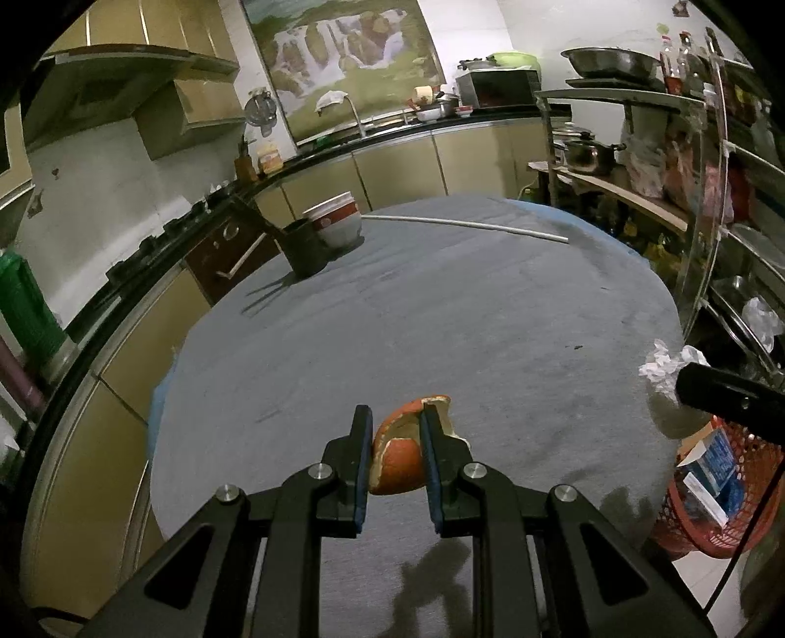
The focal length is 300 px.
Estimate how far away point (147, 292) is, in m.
0.544
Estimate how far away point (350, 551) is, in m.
0.195
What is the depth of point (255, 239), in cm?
108.9
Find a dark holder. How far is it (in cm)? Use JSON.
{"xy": [306, 255], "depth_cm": 56.7}
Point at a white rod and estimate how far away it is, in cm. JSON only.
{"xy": [391, 218], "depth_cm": 70.3}
